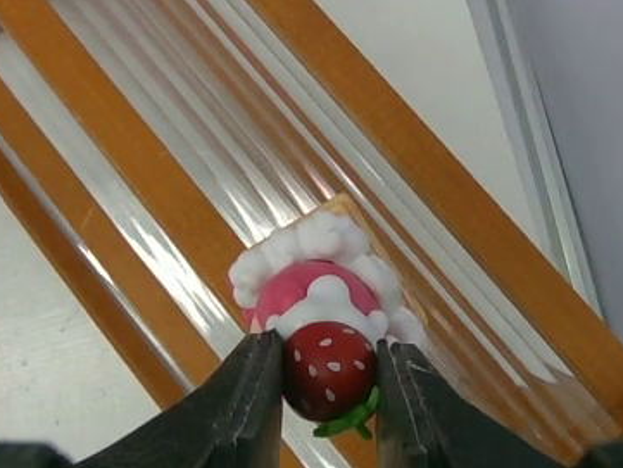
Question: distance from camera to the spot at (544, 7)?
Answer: The spot at (544, 7) is at a depth of 59.4 centimeters.

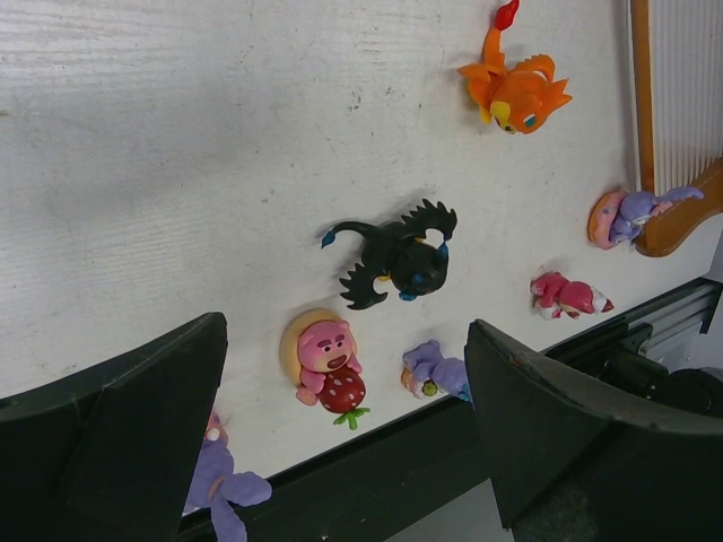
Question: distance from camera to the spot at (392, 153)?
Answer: The spot at (392, 153) is at a depth of 30.0 centimeters.

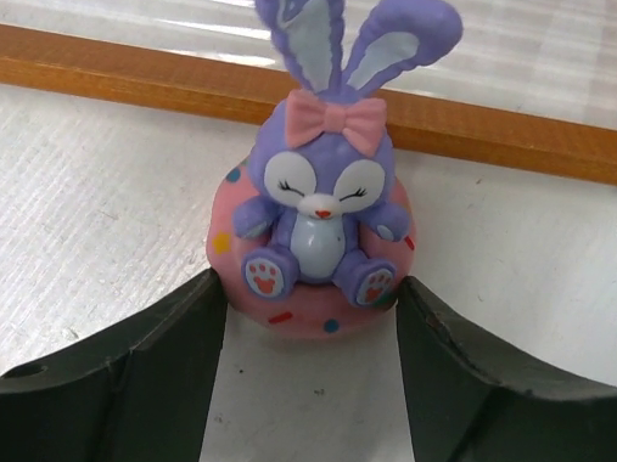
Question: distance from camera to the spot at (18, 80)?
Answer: The spot at (18, 80) is at a depth of 13.6 centimeters.

